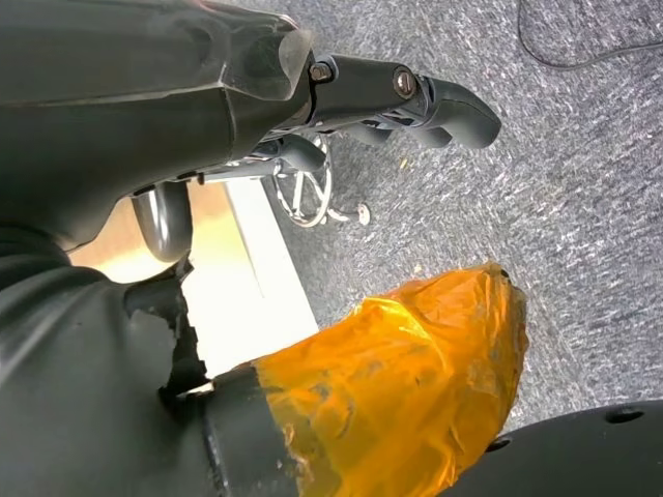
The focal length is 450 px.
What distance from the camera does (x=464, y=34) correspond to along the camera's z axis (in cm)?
72.4

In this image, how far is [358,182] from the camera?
106.5 centimetres

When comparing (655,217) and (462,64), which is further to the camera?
(462,64)

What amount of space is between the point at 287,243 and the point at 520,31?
97.1 cm

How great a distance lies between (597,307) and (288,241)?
995mm

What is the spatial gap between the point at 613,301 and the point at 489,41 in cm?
43.4

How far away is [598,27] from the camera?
1.738 feet

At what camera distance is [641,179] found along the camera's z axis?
51.6cm

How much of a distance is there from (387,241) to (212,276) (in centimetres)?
56.5

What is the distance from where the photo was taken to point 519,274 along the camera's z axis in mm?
709

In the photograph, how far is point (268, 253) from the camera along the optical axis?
56.29 inches

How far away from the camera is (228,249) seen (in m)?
1.369

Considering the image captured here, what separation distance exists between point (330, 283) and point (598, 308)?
76.9cm

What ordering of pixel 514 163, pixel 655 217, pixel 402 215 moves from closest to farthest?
pixel 655 217 < pixel 514 163 < pixel 402 215

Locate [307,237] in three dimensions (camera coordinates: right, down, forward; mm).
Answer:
(-68, -32, 1342)

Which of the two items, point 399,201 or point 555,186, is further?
point 399,201

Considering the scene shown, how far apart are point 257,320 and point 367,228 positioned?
476 mm

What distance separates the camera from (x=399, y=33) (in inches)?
33.97

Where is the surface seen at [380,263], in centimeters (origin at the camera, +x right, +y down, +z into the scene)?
(11.7, 3.5, 104.5)

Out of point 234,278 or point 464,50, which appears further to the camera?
point 234,278

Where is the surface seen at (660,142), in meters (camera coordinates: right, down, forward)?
(0.386, -0.125, 0.490)

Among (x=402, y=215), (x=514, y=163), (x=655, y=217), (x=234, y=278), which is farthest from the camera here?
(x=234, y=278)

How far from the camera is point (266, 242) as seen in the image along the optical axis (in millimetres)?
1438
